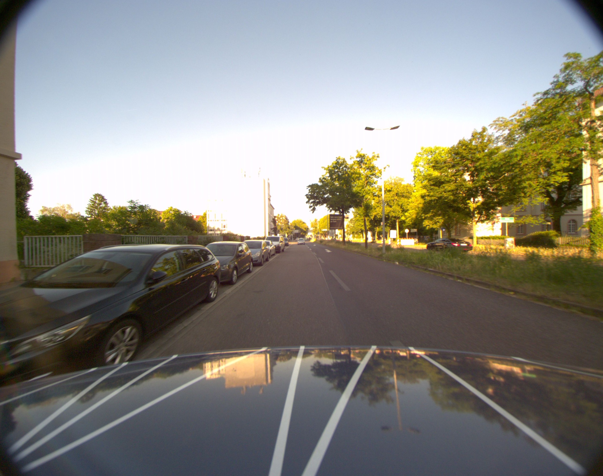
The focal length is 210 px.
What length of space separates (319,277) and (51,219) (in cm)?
3864

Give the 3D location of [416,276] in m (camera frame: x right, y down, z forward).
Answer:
(4.41, 1.38, 8.20)

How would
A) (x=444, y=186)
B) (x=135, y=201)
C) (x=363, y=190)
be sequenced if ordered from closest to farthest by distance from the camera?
1. (x=363, y=190)
2. (x=444, y=186)
3. (x=135, y=201)

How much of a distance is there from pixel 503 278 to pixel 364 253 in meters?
11.0

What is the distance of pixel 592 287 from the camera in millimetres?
3847

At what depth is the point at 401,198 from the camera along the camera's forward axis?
4701cm

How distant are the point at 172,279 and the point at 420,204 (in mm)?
39268

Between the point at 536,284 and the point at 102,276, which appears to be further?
the point at 536,284

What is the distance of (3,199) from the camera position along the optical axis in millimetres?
6954

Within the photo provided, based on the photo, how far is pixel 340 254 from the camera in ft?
61.6

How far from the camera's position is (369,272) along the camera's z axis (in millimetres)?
9397

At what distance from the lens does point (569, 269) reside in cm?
511

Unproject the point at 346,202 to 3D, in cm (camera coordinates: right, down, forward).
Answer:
(423, -360, 2021)

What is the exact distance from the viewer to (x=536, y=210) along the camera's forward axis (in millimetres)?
33704

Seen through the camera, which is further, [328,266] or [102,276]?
[328,266]

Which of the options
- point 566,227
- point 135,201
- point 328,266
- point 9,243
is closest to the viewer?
point 9,243

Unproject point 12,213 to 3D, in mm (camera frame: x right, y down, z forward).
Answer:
(-9810, -915, 7155)

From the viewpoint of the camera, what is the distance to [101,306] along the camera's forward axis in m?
2.52

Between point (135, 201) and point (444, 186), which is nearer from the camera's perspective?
point (444, 186)

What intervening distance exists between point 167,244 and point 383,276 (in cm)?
1118

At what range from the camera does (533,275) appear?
17.3 feet

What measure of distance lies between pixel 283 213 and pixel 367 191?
61555 mm

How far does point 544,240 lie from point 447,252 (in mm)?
19490
